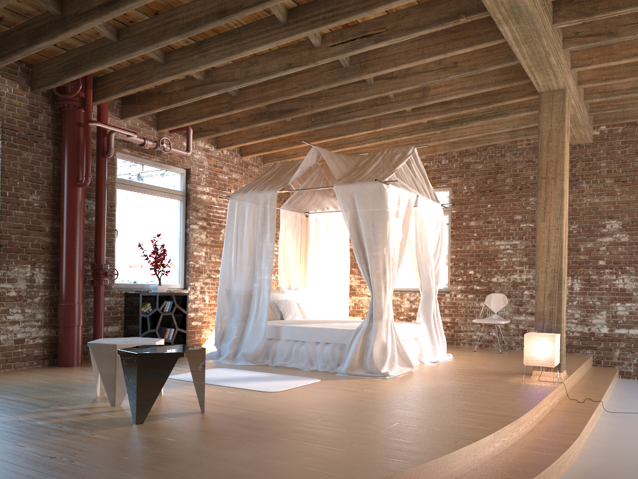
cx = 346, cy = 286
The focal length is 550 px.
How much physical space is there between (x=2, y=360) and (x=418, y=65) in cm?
563

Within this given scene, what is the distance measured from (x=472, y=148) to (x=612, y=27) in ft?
12.4

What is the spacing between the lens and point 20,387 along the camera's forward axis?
5040 mm

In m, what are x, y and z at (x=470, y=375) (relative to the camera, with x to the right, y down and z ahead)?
(1.38, 0.98, 6.10)

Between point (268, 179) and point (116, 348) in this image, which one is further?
point (268, 179)

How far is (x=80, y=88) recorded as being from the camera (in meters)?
6.14

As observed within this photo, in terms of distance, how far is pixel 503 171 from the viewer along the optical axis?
8816mm

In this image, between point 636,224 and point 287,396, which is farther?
point 636,224

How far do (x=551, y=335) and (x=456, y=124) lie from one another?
370 centimetres

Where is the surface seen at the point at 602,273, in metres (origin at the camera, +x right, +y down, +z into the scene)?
(3.77, -0.20, 8.08)

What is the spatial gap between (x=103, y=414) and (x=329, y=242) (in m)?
4.94

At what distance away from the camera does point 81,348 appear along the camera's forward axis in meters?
6.40

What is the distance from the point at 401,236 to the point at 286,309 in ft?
6.50

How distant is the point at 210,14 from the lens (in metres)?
4.80

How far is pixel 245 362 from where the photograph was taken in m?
6.61

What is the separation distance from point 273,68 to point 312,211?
2.88 meters

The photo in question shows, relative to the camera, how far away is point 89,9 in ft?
15.4

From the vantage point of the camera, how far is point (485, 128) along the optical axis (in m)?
8.32

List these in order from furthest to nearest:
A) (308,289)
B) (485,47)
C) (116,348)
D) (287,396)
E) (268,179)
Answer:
(308,289)
(268,179)
(485,47)
(287,396)
(116,348)

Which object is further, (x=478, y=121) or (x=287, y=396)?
(x=478, y=121)

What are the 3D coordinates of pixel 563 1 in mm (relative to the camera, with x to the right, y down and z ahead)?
(1969, -2601, 5012)

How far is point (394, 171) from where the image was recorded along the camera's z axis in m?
6.23

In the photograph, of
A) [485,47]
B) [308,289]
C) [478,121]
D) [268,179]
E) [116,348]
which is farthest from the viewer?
[308,289]
